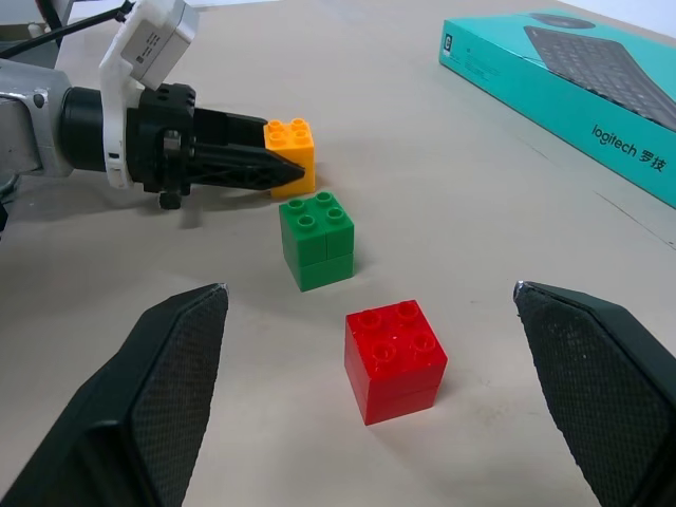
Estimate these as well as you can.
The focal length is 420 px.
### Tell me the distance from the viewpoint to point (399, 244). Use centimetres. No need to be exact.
25 centimetres

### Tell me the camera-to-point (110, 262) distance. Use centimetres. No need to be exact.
23 centimetres

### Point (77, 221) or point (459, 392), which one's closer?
point (459, 392)

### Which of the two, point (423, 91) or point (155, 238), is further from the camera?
point (423, 91)

